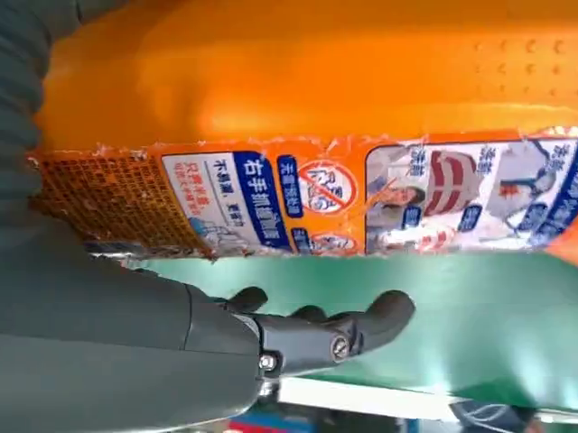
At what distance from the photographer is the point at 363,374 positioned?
643 millimetres

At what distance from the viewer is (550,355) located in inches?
15.15

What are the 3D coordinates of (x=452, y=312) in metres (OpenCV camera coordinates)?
(0.140, 0.083, 0.327)

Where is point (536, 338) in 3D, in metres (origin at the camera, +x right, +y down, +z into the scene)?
(0.228, 0.113, 0.346)

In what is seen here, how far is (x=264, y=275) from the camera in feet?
1.08

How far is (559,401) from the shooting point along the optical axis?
1.927 ft

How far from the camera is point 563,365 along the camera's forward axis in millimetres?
407

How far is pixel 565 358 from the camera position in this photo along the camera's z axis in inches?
15.14

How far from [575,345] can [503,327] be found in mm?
82

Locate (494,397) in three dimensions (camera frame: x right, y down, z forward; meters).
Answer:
(0.347, 0.306, 0.635)

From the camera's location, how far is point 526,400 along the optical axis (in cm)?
61.9

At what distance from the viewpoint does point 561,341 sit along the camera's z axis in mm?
340

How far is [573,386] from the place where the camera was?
1.602 ft
